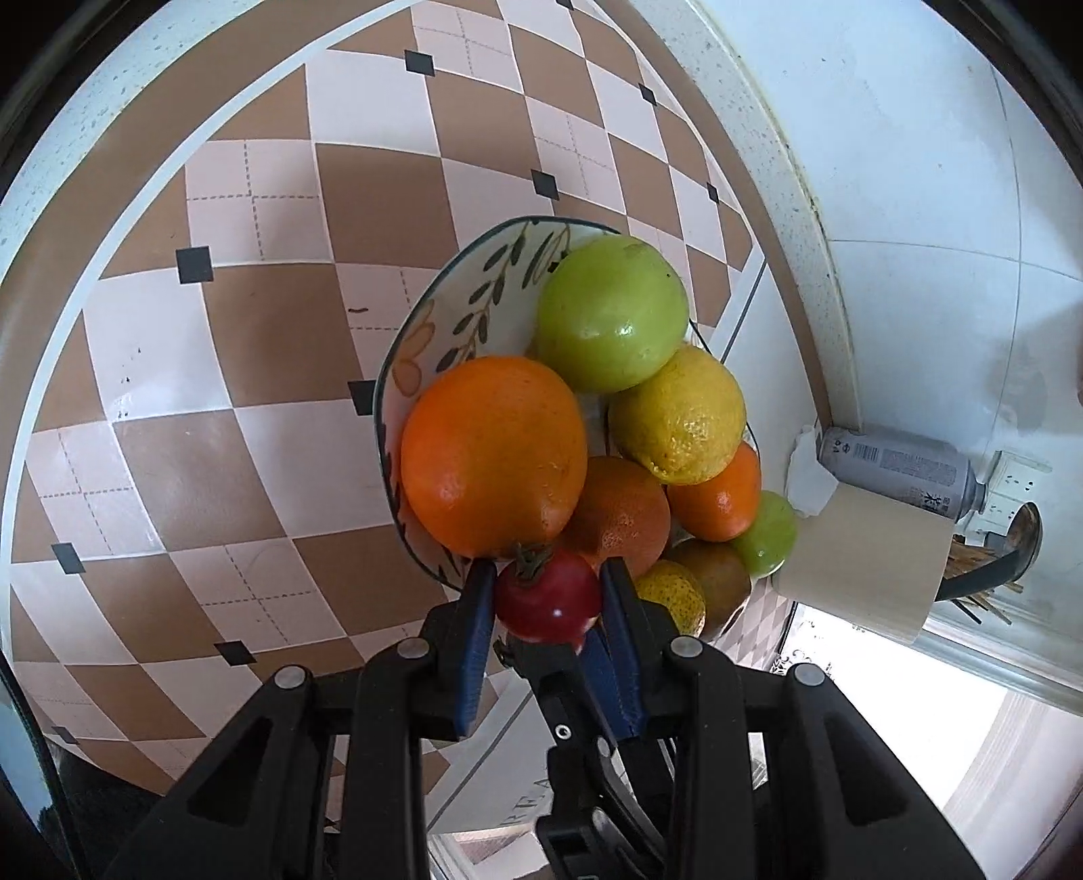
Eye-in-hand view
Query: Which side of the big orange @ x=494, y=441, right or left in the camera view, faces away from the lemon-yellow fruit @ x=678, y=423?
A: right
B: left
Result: B
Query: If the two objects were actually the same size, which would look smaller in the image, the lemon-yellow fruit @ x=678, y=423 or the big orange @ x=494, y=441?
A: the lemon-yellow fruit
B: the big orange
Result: A
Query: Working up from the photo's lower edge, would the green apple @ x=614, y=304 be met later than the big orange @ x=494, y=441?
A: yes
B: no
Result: A
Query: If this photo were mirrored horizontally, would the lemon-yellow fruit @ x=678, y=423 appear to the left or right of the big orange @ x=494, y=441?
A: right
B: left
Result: B
